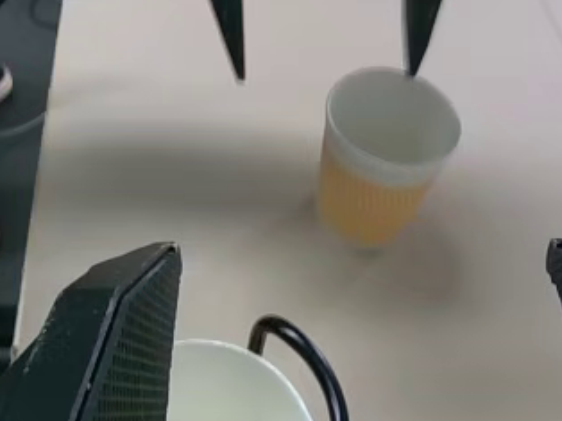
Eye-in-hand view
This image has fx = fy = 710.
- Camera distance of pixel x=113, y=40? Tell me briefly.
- Somewhere near 19.3 inches.
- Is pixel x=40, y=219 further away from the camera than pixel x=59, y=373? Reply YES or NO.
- YES
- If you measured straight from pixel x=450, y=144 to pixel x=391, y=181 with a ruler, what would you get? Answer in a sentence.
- The distance is about 1.4 inches.
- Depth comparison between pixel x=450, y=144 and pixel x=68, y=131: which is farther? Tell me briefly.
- Pixel x=68, y=131.
